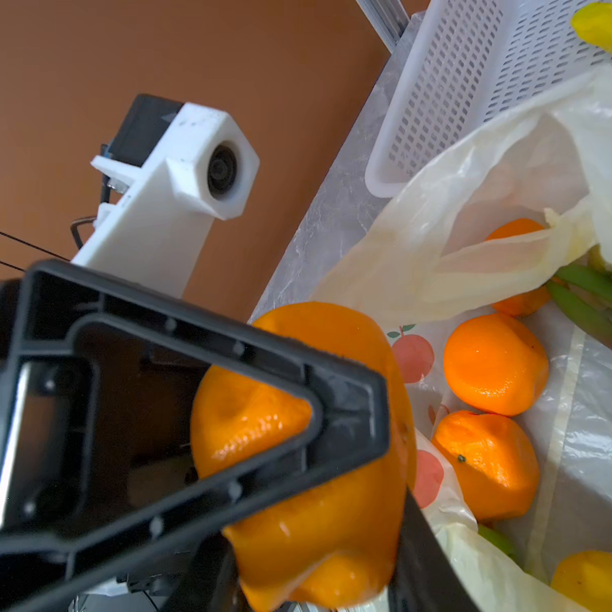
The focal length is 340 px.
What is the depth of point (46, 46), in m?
0.427
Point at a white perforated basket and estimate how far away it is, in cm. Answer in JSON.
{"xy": [494, 49], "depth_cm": 43.6}
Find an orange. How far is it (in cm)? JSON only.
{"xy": [484, 444], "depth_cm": 24.2}
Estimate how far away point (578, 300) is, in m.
0.231
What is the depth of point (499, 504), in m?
0.232
